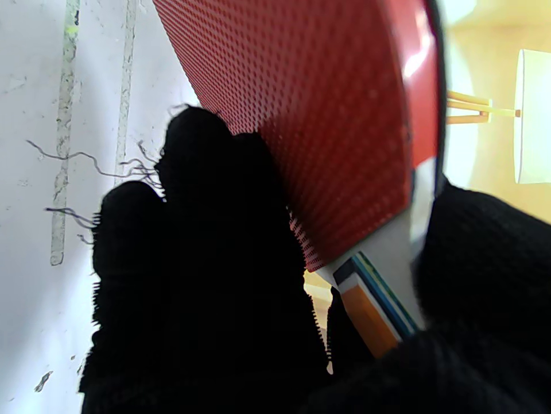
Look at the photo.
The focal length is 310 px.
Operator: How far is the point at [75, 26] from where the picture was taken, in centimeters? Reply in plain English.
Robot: The range from the camera to the point at [75, 26] is 19.1 cm.
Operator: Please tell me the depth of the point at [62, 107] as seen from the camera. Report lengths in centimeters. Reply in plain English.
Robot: Seen from the camera, the point at [62, 107] lies at a depth of 19.1 cm.
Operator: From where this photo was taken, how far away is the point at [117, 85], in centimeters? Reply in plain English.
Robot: Along the camera's viewing axis, the point at [117, 85] is 22.9 cm out.
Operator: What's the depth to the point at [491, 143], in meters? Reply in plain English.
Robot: From the lens, the point at [491, 143] is about 0.462 m away.
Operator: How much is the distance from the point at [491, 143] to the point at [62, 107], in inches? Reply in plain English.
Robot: The Euclidean distance from the point at [491, 143] to the point at [62, 107] measures 20.9 in.
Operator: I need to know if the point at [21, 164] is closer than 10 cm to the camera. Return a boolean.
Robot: False
